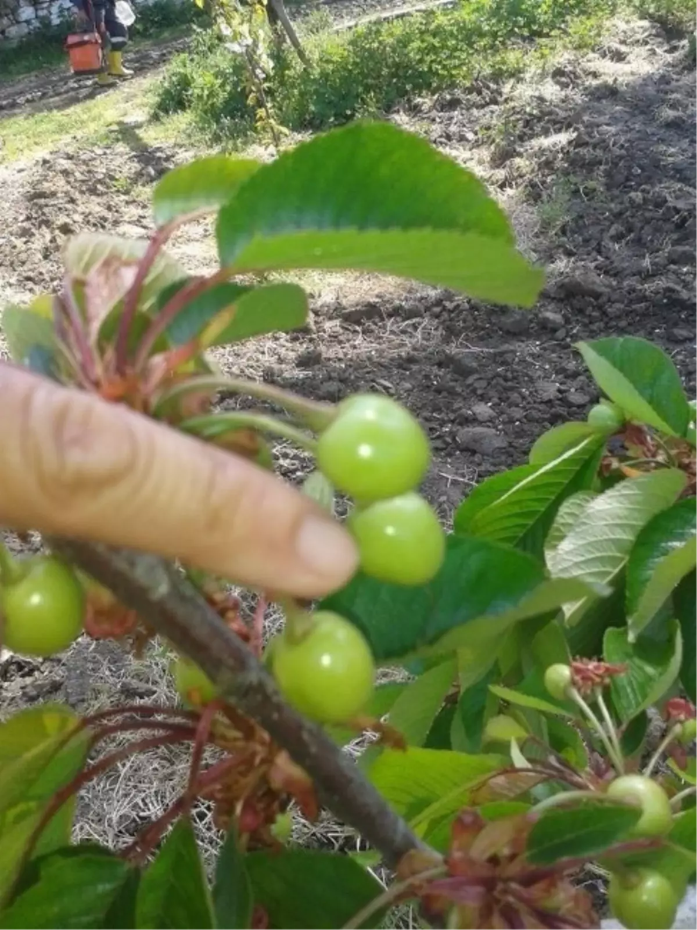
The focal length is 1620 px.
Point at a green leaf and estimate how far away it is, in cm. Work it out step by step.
Position in the image: (376, 215)
Edges: (236, 196), (540, 273)
Size in the image = sqrt((540 - 236)^2 + (273 - 196)^2) = 314 px
Actual size ≈ 3.9 cm
Distance = focal length * actual size / size in the image = 1620 * 3.9 / 314 = 20.1 cm
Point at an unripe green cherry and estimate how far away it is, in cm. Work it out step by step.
Position in the image: (324, 668)
Edges: (292, 618), (351, 718)
Size in the image = sqrt((351 - 292)^2 + (718 - 618)^2) = 116 px
Actual size ≈ 1.5 cm
Distance = focal length * actual size / size in the image = 1620 * 1.5 / 116 = 20.9 cm
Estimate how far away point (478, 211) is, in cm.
19.9
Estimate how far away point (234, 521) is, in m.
0.177
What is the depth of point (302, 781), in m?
0.221
